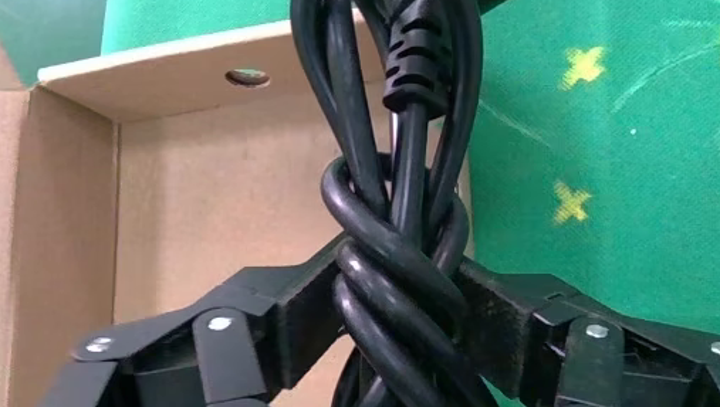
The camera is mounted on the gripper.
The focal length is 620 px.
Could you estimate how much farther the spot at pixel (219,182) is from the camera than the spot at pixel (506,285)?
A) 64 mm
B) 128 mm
B
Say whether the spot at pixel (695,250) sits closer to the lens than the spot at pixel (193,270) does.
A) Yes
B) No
A
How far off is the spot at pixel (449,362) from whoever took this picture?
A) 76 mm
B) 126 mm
B
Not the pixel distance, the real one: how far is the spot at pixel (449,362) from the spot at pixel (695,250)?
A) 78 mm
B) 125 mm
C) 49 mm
B
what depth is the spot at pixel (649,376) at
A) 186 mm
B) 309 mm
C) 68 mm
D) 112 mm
D
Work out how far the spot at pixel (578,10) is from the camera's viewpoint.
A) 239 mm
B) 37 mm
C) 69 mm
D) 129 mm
A
